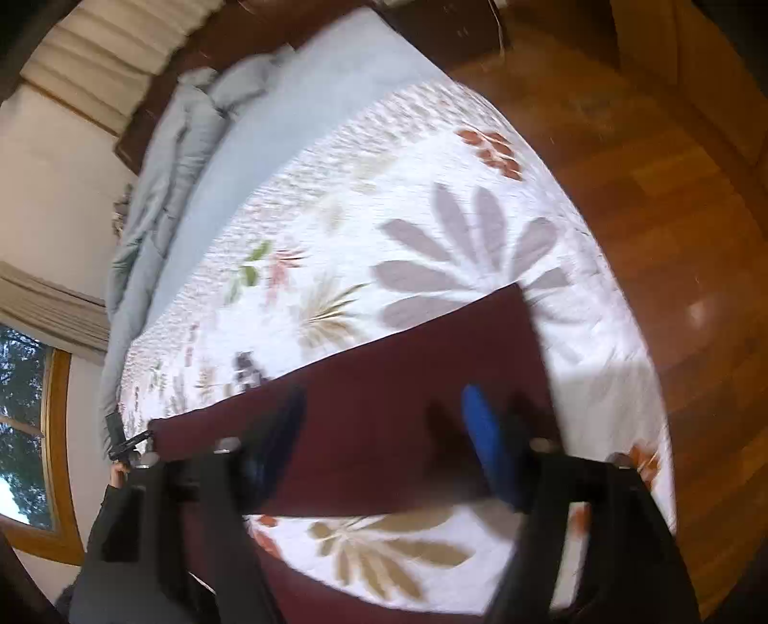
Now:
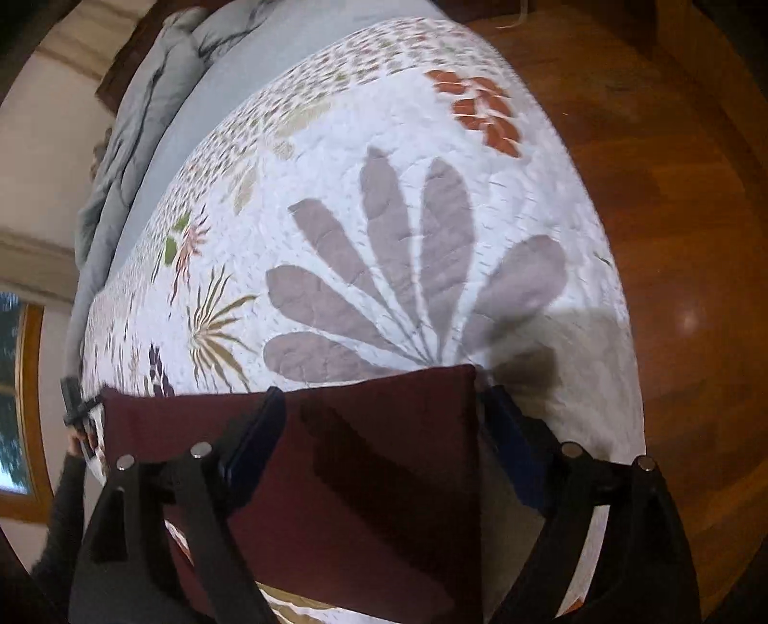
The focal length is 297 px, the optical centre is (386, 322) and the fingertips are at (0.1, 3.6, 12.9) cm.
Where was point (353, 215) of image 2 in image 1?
[430, 224]
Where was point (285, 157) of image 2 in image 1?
[368, 194]
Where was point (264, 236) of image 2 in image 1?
[361, 246]
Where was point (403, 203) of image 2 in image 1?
[462, 212]
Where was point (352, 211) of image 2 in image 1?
[429, 222]
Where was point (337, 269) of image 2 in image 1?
[425, 256]
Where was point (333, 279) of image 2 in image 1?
[424, 261]
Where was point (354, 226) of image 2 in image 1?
[431, 230]
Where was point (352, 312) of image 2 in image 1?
[442, 276]
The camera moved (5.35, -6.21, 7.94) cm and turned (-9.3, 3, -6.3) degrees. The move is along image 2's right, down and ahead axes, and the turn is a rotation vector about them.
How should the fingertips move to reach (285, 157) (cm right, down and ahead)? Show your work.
Same point in image 1: (368, 194)
Lens distortion: too large to triangulate
Depth by eye ≈ 18.3 cm
Right of the camera ≈ -7.3 cm
Down from the camera ≈ -11.9 cm
From the fingertips = (right, down, depth) - fingertips = (-7.3, -11.9, 18.3) - (0.1, 3.6, 12.9) = (-7.4, -15.5, 5.4) cm
Between the fingers? no
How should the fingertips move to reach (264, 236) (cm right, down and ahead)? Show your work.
Same point in image 1: (361, 246)
Lens distortion: too large to triangulate
Depth by eye ≈ 17.7 cm
Right of the camera ≈ -7.9 cm
Down from the camera ≈ -5.6 cm
From the fingertips = (right, down, depth) - fingertips = (-7.9, -5.6, 17.7) - (0.1, 3.6, 12.9) = (-8.0, -9.2, 4.8) cm
Between the fingers? no
